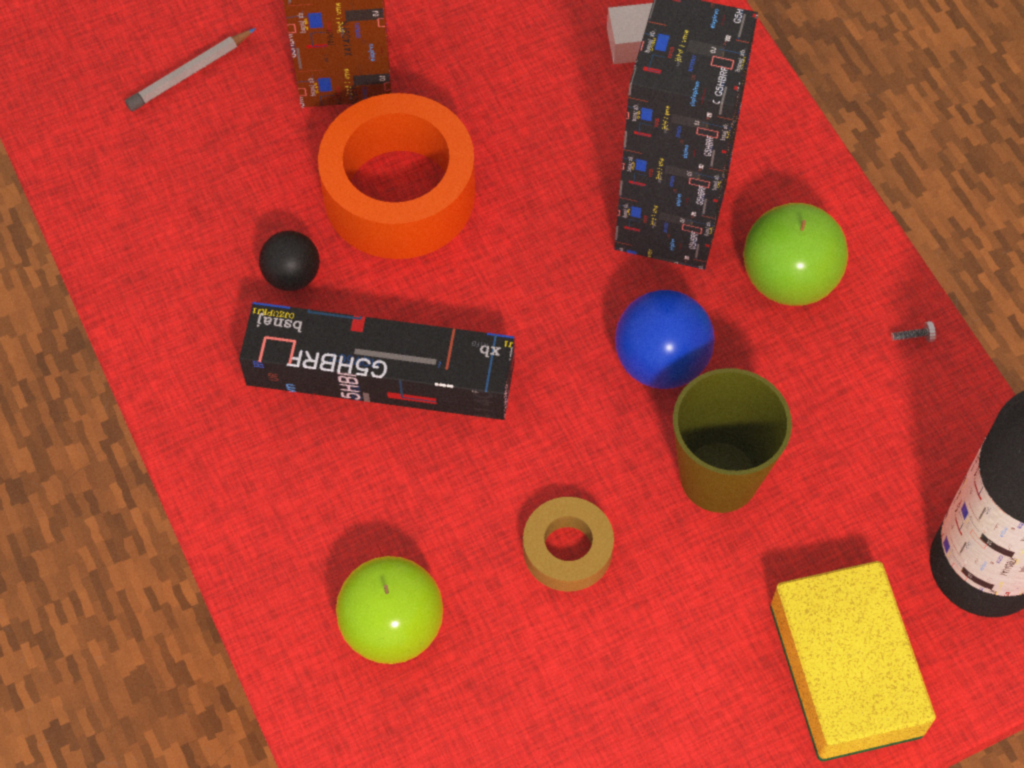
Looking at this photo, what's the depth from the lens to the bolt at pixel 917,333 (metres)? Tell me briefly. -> The bolt at pixel 917,333 sits about 1.33 meters away.
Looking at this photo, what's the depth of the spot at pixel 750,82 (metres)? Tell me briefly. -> The spot at pixel 750,82 sits about 1.44 meters away.
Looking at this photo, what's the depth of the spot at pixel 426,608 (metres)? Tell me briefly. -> The spot at pixel 426,608 sits about 1.19 meters away.
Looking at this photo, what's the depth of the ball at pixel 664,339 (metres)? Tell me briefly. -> The ball at pixel 664,339 sits about 1.26 meters away.
